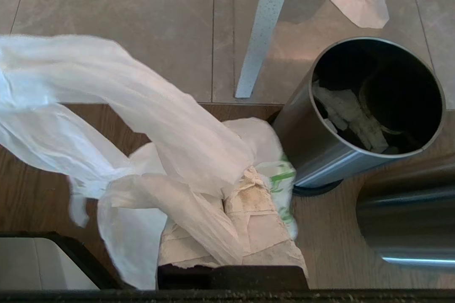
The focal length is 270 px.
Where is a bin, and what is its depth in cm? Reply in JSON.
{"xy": [365, 66], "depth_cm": 48.3}
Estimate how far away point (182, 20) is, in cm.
81.6
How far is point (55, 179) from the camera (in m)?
0.679
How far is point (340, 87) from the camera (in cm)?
54.0
